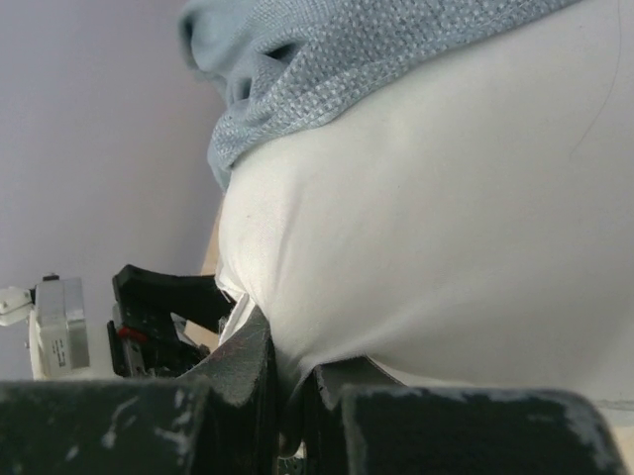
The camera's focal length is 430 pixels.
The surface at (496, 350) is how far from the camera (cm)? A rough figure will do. It's 10 centimeters away.
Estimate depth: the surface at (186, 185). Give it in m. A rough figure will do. Looks like 0.77 meters.
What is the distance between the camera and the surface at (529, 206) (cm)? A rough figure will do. Estimated at 11 centimeters.
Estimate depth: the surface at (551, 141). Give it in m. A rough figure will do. Depth: 0.11 meters.
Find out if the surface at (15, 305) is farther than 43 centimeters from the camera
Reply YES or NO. NO
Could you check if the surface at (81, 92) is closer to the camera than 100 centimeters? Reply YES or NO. YES
